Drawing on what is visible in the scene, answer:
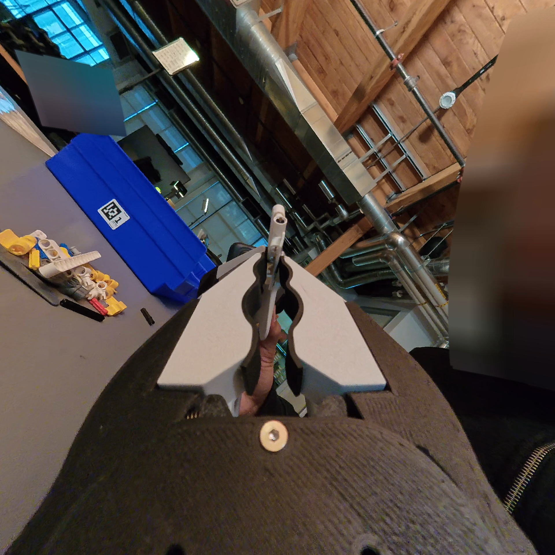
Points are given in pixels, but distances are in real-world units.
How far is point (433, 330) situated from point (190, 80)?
5.930m

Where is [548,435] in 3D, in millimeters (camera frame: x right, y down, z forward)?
(222, 129, 191)

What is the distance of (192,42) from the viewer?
405.8 cm

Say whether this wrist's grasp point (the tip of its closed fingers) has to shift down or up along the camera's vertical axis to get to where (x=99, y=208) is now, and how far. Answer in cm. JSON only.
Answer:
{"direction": "up", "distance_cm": 8.8}

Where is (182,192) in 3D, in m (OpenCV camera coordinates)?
(-1.531, -1.372, 3.753)

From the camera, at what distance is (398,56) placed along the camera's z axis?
176.1 cm

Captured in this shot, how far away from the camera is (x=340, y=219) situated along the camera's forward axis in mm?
3197

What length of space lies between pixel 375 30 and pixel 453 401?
8.419 feet

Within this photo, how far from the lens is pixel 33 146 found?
1.227 feet

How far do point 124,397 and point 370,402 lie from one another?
0.064m

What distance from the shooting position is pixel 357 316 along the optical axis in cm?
8.7

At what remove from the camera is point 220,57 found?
3.794 meters

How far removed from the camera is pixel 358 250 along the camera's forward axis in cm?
315.0

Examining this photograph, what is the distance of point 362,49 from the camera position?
2463mm

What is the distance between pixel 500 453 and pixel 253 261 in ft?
0.866

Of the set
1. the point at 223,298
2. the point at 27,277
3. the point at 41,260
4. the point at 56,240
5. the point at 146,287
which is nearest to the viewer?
the point at 223,298

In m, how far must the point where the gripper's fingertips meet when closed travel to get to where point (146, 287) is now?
0.266

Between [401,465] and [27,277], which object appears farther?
[27,277]

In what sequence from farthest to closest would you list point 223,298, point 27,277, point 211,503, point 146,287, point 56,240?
point 146,287 > point 56,240 > point 27,277 > point 223,298 > point 211,503

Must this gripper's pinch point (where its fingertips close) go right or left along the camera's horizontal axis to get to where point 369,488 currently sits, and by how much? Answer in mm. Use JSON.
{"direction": "right", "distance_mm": 17}

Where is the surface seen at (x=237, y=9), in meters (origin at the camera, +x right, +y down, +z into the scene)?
(-0.393, -2.635, 2.288)

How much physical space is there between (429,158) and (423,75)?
2.630ft

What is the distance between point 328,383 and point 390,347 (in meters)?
0.025

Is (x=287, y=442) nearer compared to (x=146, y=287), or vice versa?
(x=287, y=442)

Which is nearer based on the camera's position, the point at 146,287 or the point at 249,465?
the point at 249,465

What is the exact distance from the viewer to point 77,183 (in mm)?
350

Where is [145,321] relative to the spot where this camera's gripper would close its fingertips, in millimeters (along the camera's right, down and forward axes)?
(-140, 61, 94)
